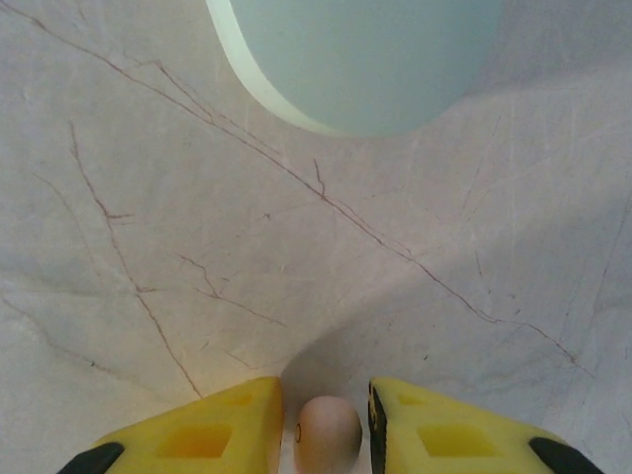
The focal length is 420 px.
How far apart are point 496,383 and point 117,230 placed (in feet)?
0.342

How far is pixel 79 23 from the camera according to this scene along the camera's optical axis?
6.4 cm

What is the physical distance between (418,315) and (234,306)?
0.044 meters

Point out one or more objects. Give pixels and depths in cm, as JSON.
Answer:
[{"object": "pale-blue pebble-shaped case", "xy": [354, 49], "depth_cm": 5.3}, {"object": "tiny pale-pink glossy earbud", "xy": [329, 440], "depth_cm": 8.4}]

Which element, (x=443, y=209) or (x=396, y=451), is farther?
(x=443, y=209)

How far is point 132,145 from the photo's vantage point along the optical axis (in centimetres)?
7.1

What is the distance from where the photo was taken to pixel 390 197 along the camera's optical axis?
0.089 metres

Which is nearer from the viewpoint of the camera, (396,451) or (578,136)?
(396,451)

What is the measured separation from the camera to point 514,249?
10.4 centimetres

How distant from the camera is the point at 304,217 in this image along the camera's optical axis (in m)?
0.084

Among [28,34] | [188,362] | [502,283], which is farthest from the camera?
[502,283]

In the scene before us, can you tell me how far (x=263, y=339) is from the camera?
8.8 centimetres

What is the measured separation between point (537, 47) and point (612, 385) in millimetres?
111

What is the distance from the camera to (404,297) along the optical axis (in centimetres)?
9.7

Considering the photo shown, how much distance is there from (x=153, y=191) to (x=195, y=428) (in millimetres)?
42

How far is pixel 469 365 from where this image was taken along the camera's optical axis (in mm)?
110

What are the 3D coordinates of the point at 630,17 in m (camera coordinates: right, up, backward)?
(0.074, 0.051, -0.097)

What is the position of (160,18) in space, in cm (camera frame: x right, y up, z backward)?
(-2.5, 3.5, -6.7)
